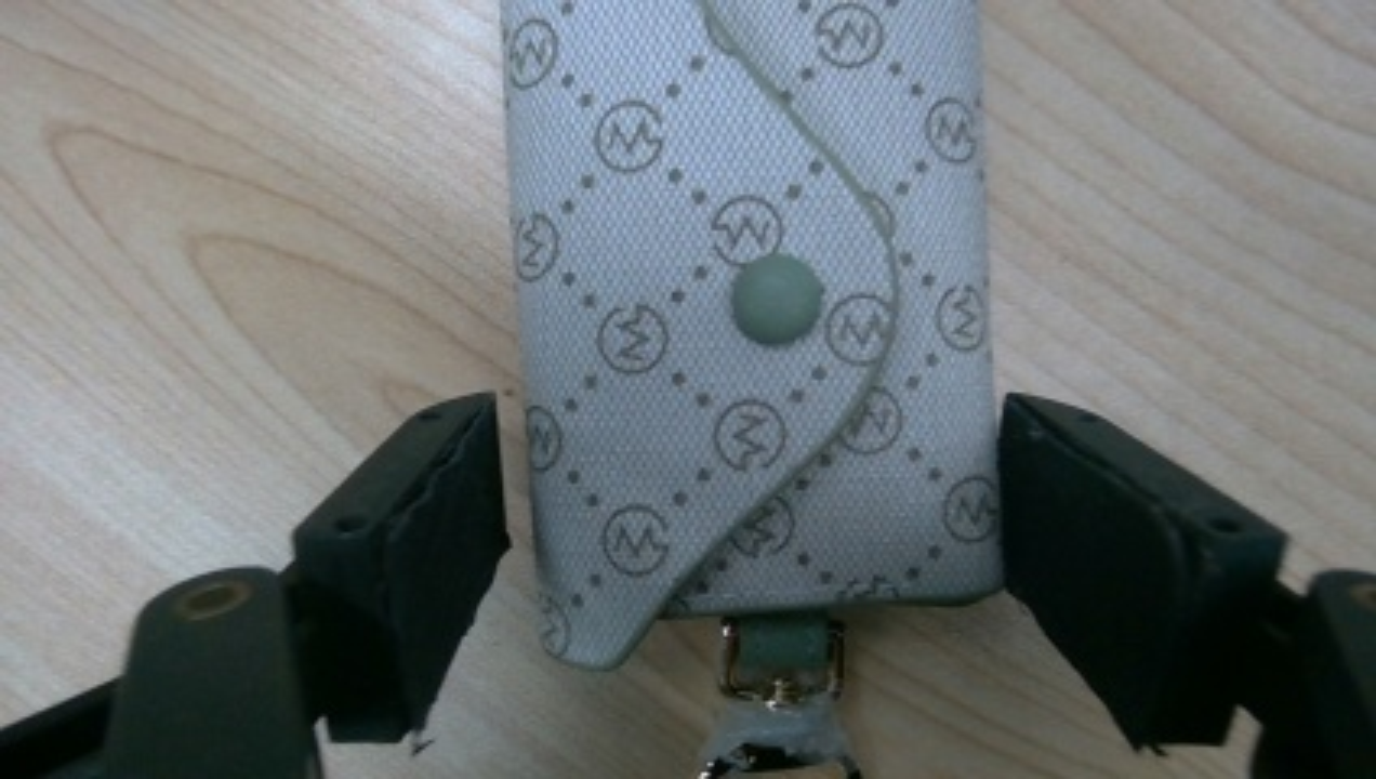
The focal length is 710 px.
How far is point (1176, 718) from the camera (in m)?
0.064
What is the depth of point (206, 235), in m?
0.113
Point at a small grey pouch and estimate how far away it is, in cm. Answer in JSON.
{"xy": [748, 306], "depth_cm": 8.4}
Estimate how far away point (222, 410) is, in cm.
11.3
